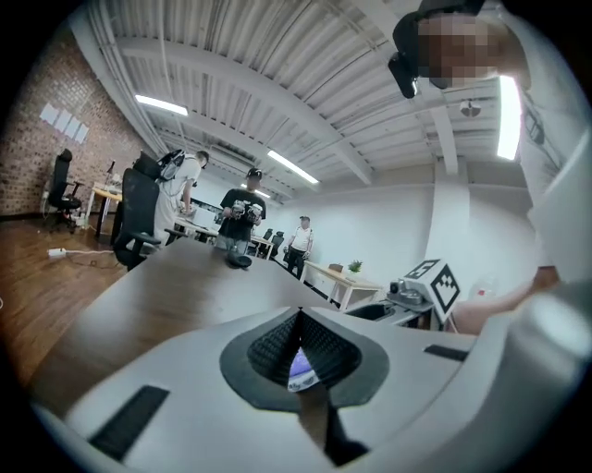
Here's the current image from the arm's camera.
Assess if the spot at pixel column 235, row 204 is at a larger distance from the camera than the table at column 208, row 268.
yes
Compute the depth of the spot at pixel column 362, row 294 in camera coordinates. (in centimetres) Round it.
227 cm
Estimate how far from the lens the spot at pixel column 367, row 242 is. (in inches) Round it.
98 in
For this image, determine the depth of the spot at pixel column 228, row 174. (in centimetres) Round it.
500 cm
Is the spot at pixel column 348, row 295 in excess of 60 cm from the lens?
yes
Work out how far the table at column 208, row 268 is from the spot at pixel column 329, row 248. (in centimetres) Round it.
289 cm
